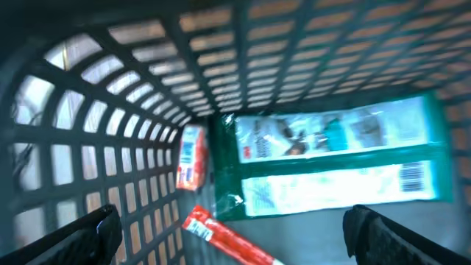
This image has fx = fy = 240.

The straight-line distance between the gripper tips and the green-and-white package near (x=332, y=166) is 25.2 centimetres.
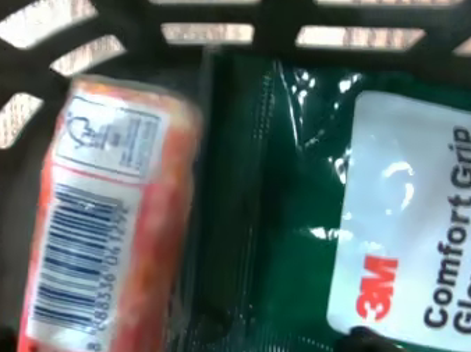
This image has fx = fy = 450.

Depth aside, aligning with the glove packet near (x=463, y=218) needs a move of 8.5 centimetres to the right and 0.5 centimetres up.
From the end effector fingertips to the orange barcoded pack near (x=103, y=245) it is 3.4 centimetres.
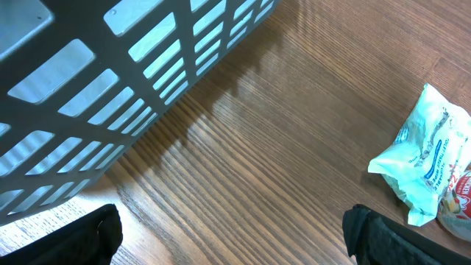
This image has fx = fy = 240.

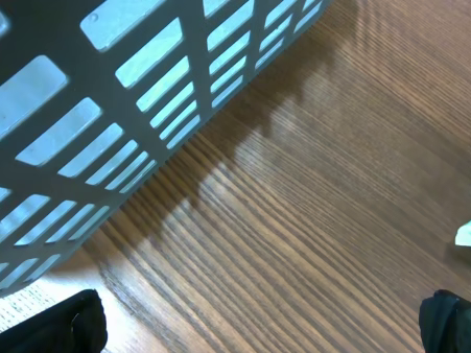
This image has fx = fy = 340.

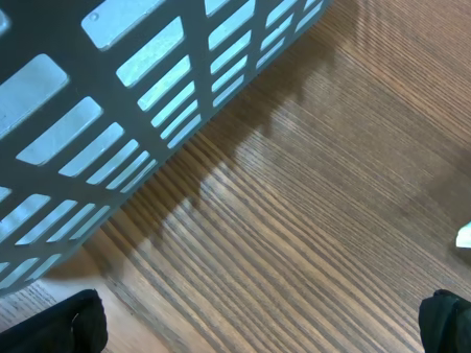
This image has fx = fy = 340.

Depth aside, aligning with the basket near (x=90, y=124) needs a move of 5.9 centimetres to the left and 4.2 centimetres up.
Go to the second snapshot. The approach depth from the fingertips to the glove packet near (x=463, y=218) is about 4.8 centimetres.
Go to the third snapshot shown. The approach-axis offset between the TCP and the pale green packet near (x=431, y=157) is 11.3 centimetres.
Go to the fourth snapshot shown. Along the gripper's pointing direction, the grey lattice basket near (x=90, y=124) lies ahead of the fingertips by 4.0 centimetres.
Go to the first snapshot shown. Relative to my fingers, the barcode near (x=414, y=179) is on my right.
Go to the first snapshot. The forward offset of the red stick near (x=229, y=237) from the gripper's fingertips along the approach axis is 14.8 centimetres.
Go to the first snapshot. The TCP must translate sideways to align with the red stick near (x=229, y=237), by 0.8 centimetres to the left.
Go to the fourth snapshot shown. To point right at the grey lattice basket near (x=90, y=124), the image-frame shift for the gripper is up.
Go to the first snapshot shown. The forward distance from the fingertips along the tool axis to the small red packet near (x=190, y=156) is 16.1 centimetres.
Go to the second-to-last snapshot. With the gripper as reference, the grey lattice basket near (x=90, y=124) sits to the left.
